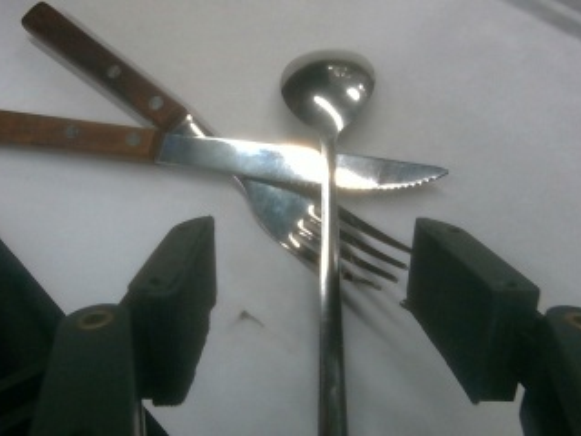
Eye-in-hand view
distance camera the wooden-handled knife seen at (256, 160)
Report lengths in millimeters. 149 mm.
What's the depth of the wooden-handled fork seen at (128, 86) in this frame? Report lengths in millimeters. 161 mm.
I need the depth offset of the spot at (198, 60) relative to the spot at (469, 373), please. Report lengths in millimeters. 98 mm.
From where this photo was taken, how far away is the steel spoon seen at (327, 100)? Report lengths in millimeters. 151 mm.
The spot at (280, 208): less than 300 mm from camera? Yep.
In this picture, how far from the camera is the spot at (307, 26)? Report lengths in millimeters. 176 mm.
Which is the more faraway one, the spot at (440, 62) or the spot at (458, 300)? The spot at (440, 62).
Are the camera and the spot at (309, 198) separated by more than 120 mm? Yep.
